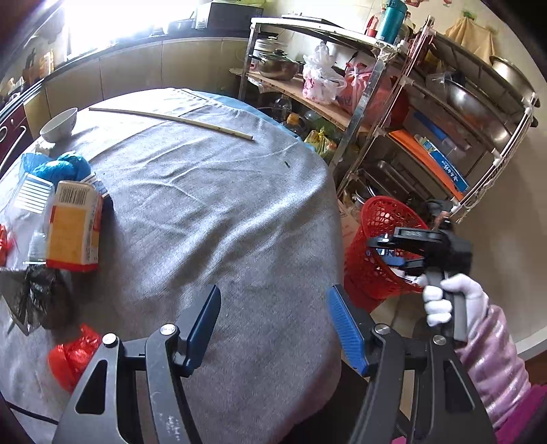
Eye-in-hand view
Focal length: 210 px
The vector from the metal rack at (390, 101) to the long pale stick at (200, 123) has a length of 0.49 meters.
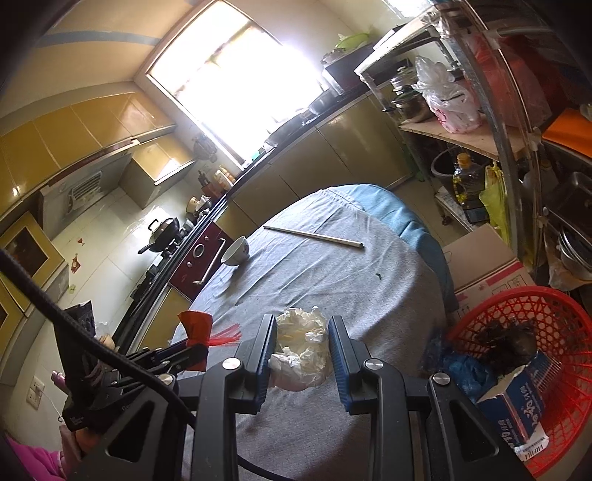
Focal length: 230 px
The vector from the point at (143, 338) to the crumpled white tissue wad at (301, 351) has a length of 0.92 meters.
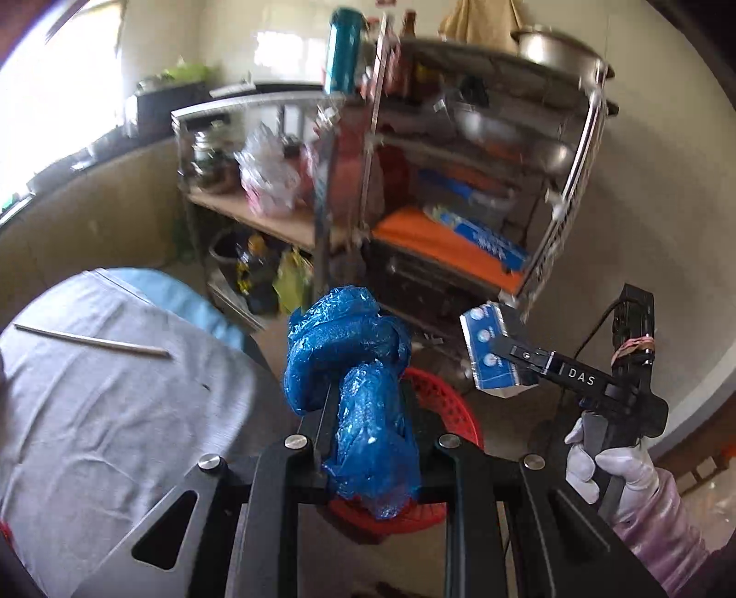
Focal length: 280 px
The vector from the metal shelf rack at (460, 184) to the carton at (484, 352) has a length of 0.46 meters.
